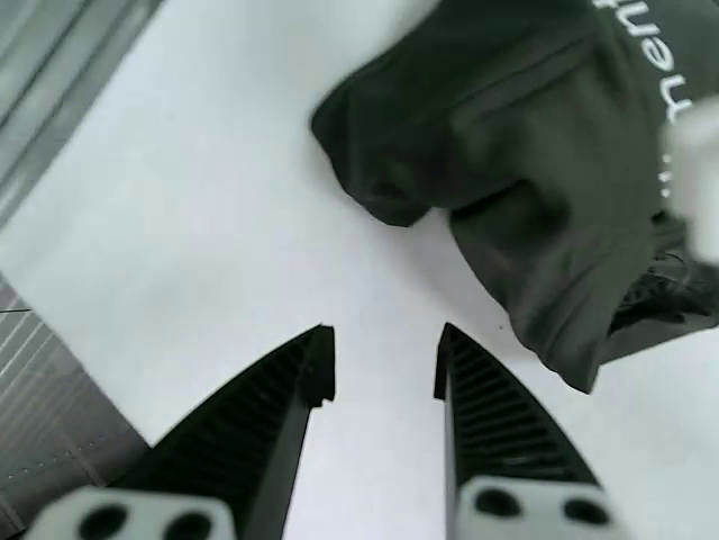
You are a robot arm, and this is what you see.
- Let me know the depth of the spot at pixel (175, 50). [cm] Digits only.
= 27.8
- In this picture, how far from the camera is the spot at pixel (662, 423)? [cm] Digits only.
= 21.7
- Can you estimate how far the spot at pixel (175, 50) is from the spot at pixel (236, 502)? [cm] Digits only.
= 26.5
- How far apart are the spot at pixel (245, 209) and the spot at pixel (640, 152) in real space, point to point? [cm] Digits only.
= 18.3
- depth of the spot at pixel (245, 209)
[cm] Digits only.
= 26.7
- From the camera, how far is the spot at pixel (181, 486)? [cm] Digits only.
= 8.2
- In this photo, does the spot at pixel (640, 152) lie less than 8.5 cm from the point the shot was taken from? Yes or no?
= no
